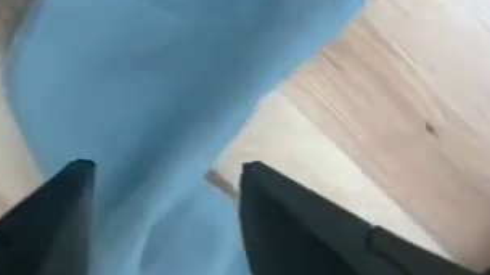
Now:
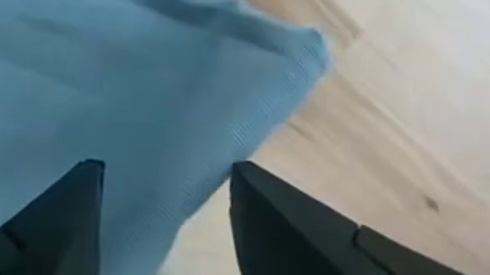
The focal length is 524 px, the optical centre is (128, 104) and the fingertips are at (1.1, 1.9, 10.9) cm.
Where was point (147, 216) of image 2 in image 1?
[206, 122]
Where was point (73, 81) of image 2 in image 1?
[176, 11]
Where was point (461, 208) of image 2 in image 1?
[454, 133]
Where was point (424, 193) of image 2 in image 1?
[426, 119]
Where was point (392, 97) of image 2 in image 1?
[406, 40]
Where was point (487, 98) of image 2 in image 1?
[478, 47]
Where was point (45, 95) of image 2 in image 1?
[155, 21]
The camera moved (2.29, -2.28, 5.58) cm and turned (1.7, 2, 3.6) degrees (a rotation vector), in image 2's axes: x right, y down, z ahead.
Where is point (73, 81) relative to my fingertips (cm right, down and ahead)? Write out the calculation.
Match in image 1: (176, 11)
Lens distortion: small
Corrected for the turn = (176, 11) rotated by (-1.7, -2, -3.6) degrees = (152, 25)
Disparity in x = 152 − 73 = 79 px
Pixels from centre = 152 − 128 = 24 px
Depth = (focal length × move right − pixels from centre × move ahead) / disparity = (524 × 2.29 − 24 × 5.58) / 79 = (1199.96 − 133.92) / 79 = 1066.04 / 79 = 13.5 cm
Right of the camera = (x − centre x) × depth / focal length = (73 − 128) × 13.5 / 524 = -1.4 cm
Down from the camera = (y − centre y) × depth / focal length = (81 − 104) × 13.5 / 524 = -0.6 cm
From the fingertips = (right, down, depth) − fingertips = (-1.4, -0.6, 13.5) − (1.1, 1.9, 10.9) = (-2.5, -2.5, 2.6) cm
If I closed now, would that point be between the fingertips? no
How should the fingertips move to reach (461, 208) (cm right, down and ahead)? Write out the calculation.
Match in image 1: (454, 133)
Lens distortion: small
Corrected for the turn = (454, 133) rotated by (-1.7, -2, -3.6) degrees = (431, 128)
Disparity in y = 128 − 208 = -80 px
Pixels from centre = 128 − 104 = 24 px
Depth = (focal length × move down − pixels from centre × move ahead) / disparity = (524 × (-2.28) − 24 × 5.58) / (-80) = (-1194.72 − 133.92) / (-80) = -1328.64 / (-80) = 16.6 cm
Right of the camera = (x − centre x) × depth / focal length = (461 − 128) × 16.6 / 524 = 10.5 cm
Down from the camera = (y − centre y) × depth / focal length = (208 − 104) × 16.6 / 524 = 3.3 cm
From the fingertips = (right, down, depth) − fingertips = (10.5, 3.3, 16.6) − (1.1, 1.9, 10.9) = (9.4, 1.4, 5.7) cm
If I closed now, would that point be between the fingertips? no
